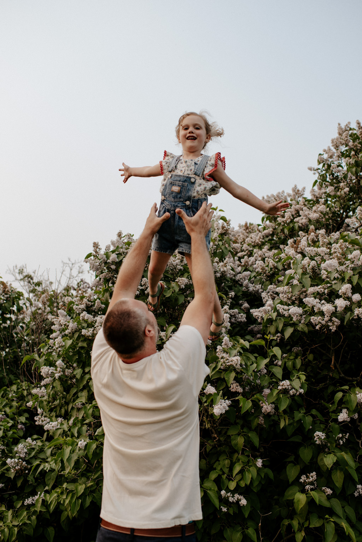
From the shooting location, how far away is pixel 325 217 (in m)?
6.27

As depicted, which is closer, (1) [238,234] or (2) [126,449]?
(2) [126,449]

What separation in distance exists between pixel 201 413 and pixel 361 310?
1670 millimetres

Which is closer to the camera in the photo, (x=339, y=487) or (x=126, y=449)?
(x=126, y=449)

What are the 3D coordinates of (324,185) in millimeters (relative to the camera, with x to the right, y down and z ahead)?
(2171, -1293, 6496)

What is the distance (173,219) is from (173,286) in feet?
4.89

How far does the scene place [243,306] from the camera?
5.14m

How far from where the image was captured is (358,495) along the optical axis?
147 inches

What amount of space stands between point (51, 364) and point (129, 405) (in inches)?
122

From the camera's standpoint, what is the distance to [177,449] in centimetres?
201

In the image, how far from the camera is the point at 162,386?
1.98 m

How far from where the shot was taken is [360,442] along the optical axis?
3.87 meters

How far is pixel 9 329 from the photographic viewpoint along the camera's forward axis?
24.3 ft

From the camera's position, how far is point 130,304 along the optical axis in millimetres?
2156

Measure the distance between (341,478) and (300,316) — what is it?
1.40 meters

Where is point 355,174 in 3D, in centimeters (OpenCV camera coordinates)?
(246, -136, 605)

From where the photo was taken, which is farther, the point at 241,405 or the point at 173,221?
the point at 241,405

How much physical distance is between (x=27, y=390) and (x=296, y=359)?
12.7 feet

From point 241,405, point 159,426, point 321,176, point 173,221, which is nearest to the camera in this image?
point 159,426

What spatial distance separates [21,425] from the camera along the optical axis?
5039 mm

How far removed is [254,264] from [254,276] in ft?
1.04

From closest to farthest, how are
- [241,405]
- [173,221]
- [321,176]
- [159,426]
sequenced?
[159,426], [173,221], [241,405], [321,176]

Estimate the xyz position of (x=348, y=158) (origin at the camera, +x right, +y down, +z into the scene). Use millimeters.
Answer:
(2481, -1667, 6371)
